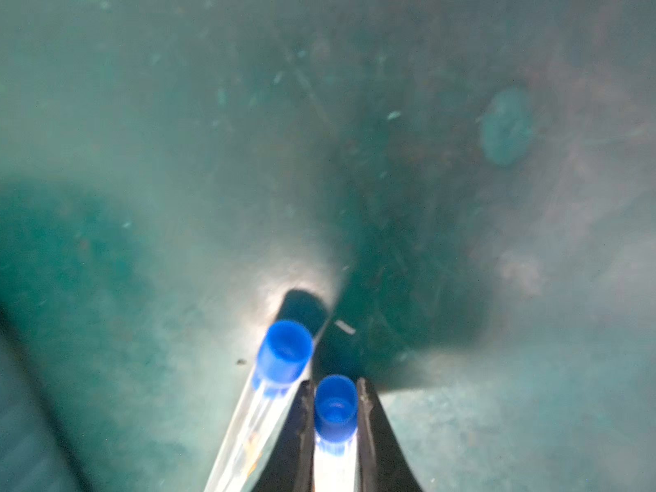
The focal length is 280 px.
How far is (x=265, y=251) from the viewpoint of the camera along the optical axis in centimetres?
8.7

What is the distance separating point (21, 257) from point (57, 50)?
0.076 metres

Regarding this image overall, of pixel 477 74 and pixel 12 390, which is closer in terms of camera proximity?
pixel 477 74

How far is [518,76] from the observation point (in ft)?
0.197

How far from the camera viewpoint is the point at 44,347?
123 mm

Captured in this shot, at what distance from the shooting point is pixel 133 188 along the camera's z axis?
88 millimetres

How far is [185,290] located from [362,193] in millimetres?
71

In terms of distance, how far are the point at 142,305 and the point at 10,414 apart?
0.246 ft

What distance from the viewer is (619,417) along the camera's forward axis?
0.086 meters

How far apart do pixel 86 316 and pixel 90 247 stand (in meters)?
0.032

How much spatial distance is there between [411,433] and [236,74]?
0.124 metres

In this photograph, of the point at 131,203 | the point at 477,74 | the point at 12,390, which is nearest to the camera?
the point at 477,74

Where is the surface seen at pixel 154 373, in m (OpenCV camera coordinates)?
(-0.073, 0.050, 0.118)

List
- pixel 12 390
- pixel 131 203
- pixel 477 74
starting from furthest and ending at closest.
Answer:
pixel 12 390 > pixel 131 203 > pixel 477 74

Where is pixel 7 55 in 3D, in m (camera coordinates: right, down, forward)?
(-0.093, -0.051, 0.079)

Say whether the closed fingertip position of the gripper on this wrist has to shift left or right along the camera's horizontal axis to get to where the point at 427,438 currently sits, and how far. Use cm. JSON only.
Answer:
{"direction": "right", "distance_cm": 3.5}

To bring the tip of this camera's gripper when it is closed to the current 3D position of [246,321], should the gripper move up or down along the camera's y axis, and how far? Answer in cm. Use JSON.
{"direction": "up", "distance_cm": 2.4}

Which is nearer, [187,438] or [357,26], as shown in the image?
[357,26]

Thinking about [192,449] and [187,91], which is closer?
[187,91]

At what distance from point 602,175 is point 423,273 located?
0.046m

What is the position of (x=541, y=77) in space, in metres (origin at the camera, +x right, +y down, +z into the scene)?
(0.047, -0.034, 0.059)

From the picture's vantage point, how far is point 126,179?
87 mm

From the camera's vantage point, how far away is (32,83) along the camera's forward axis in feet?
0.266

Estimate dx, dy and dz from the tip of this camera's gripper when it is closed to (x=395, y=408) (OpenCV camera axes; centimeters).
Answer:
(2.3, 0.6, 0.4)

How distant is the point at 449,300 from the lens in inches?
3.22

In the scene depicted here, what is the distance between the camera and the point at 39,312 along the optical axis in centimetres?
11.7

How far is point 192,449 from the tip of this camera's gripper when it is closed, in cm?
8.7
